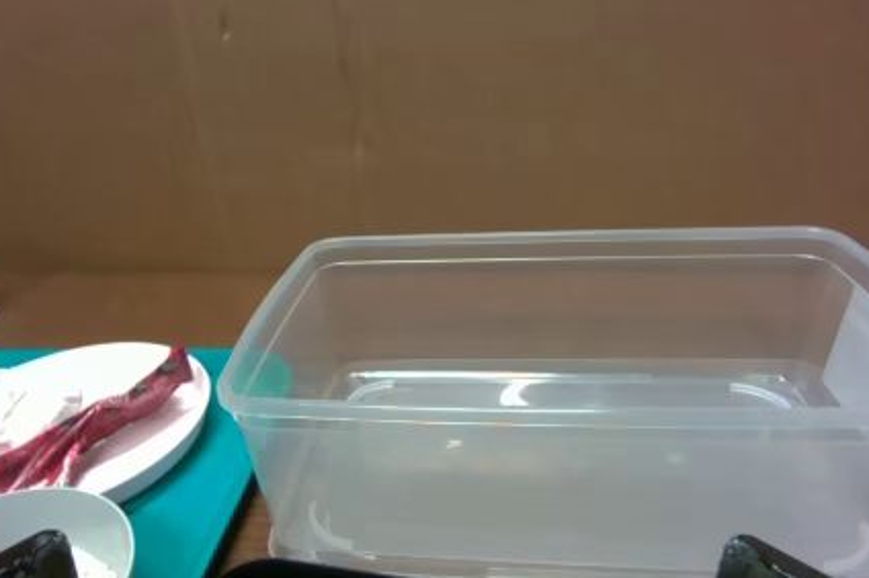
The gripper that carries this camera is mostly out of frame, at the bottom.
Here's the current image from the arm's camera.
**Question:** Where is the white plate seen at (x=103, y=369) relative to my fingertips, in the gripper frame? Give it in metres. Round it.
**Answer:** left: 0.21 m / down: 0.16 m / forward: 0.36 m

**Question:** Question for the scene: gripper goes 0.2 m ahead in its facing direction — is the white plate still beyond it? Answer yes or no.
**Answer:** yes

